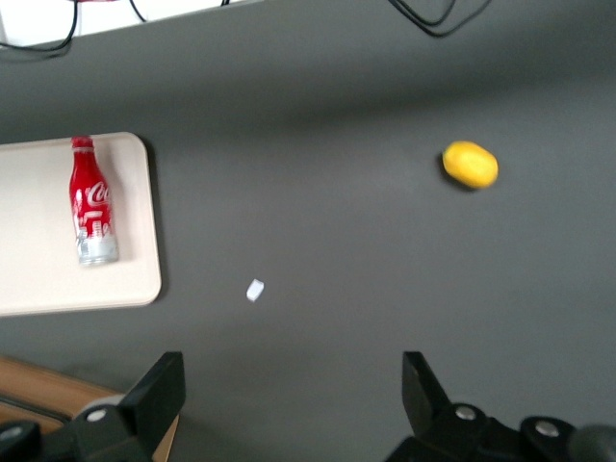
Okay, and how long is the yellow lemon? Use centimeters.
8.2

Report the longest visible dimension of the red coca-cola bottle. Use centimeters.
19.1

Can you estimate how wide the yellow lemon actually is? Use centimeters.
5.4

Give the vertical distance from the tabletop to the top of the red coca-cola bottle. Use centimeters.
3.7

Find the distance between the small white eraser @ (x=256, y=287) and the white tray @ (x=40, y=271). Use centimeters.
34.8

